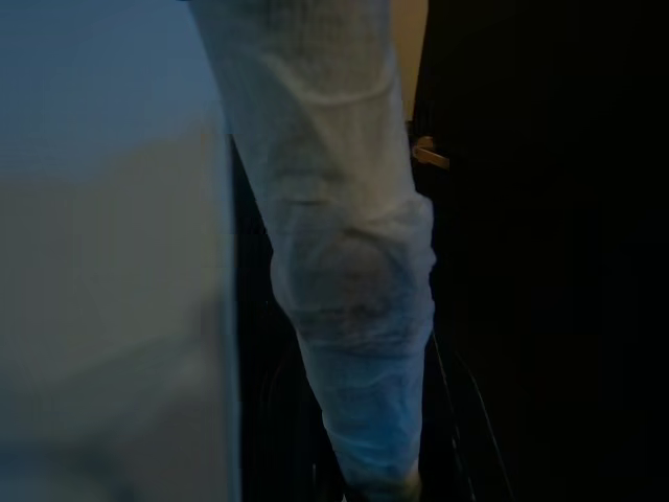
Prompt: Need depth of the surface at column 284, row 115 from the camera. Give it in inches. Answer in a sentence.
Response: It's about 4.5 inches away.

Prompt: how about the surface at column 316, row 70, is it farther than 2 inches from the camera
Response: Yes.

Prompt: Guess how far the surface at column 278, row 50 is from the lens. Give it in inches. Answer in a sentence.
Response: I'd estimate 4.3 inches.

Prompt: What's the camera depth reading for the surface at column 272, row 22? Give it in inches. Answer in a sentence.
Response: I'd estimate 4.2 inches.

